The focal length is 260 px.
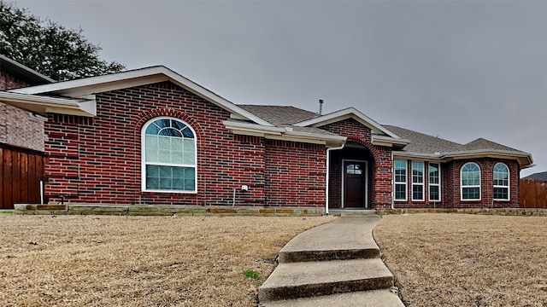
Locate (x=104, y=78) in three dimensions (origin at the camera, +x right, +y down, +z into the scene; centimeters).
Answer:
(-439, -197, 678)

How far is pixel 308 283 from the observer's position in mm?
2674

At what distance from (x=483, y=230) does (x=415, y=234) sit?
188 cm

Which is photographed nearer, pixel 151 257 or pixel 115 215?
pixel 151 257

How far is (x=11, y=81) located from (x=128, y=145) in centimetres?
760

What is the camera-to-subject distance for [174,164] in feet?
24.2

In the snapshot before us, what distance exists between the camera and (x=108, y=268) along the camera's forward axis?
109 inches

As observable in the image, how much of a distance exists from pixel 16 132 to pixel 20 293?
11251mm

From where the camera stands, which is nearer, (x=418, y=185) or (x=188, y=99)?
(x=188, y=99)

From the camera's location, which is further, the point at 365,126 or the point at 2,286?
the point at 365,126

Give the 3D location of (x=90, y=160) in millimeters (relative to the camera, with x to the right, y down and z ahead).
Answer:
(-4720, 187, 6719)

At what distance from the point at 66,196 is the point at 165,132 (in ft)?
9.16

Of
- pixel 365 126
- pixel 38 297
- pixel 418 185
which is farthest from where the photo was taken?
pixel 418 185

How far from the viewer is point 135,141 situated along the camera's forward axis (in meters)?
7.07

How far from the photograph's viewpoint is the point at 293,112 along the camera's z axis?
1330 centimetres

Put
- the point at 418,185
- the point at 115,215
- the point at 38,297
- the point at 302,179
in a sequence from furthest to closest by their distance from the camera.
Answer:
1. the point at 418,185
2. the point at 302,179
3. the point at 115,215
4. the point at 38,297

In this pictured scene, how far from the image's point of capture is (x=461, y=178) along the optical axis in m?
13.3

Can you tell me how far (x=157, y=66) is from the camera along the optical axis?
23.6 feet

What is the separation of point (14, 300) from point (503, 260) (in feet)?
18.8

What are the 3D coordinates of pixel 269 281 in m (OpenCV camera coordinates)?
(-0.04, 1.34, 2.71)

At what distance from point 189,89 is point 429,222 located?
7.76 m

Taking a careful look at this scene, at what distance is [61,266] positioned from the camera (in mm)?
2715

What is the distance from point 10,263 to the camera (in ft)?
8.89
